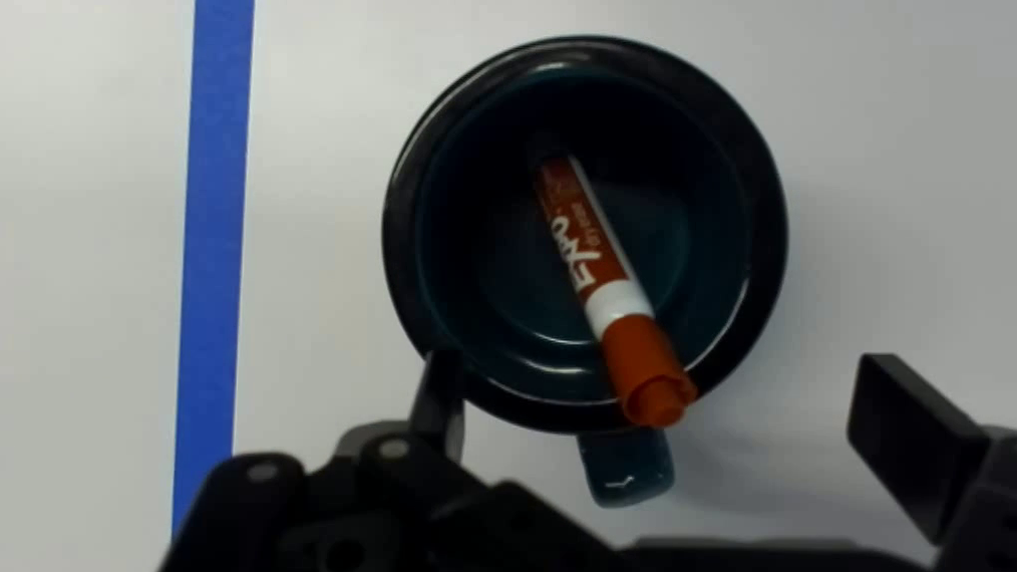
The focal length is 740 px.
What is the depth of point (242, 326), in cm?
28.7
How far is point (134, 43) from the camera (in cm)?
28.2
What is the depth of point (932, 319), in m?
0.267
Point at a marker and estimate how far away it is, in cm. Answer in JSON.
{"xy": [652, 382], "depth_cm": 17.3}
